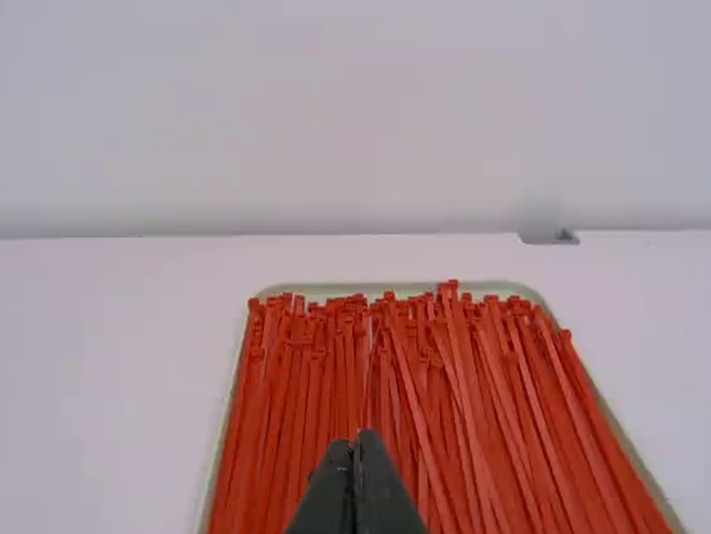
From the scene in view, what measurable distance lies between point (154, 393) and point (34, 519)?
0.335ft

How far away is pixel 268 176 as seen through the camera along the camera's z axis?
0.551 m

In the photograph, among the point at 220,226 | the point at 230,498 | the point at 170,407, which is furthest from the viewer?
the point at 220,226

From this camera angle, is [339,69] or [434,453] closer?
[434,453]

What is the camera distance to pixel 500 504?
0.887 feet

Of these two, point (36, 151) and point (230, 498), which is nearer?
point (230, 498)

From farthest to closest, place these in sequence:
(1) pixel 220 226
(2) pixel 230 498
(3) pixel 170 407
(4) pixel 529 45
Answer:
(1) pixel 220 226 > (4) pixel 529 45 > (3) pixel 170 407 > (2) pixel 230 498

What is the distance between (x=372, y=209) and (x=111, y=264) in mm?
290

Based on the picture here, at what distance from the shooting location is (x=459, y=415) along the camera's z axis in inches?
12.69

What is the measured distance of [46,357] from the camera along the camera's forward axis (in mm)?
377

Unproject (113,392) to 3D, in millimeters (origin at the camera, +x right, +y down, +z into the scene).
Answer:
(-175, 90, 347)

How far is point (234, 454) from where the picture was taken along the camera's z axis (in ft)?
0.975

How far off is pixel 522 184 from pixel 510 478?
1.230ft

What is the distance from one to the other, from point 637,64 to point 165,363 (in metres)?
0.542

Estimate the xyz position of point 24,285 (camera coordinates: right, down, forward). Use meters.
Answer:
(-0.317, 0.018, 0.461)

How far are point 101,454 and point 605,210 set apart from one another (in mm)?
580

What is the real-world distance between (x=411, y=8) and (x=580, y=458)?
417 millimetres

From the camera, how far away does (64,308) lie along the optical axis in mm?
432

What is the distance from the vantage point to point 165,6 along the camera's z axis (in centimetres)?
46.3

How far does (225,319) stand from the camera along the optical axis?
424mm

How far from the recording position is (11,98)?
1.626 feet

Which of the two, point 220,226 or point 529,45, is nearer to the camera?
point 529,45

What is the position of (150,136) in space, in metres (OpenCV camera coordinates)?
(-0.219, -0.139, 0.523)
